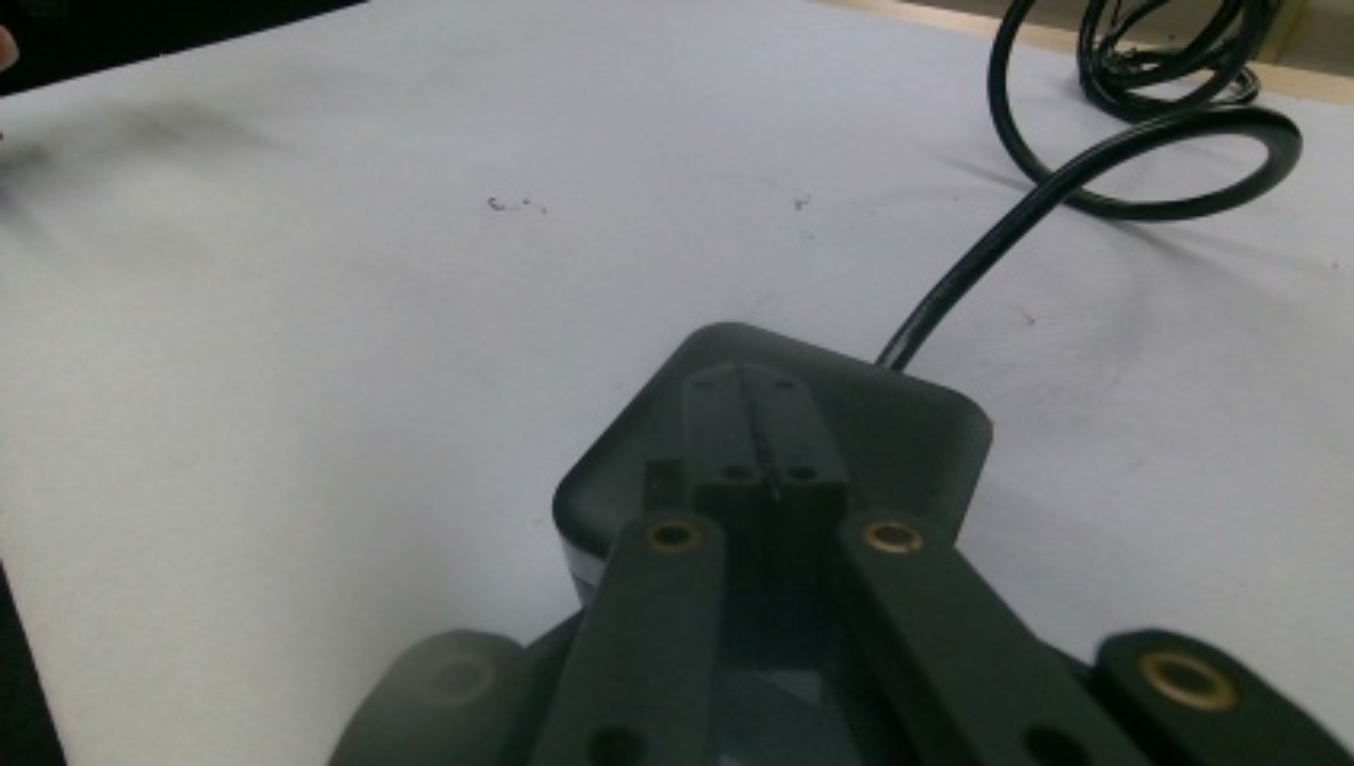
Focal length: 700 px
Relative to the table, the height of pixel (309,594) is 0.0 cm.
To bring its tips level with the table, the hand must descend 6.5 cm.
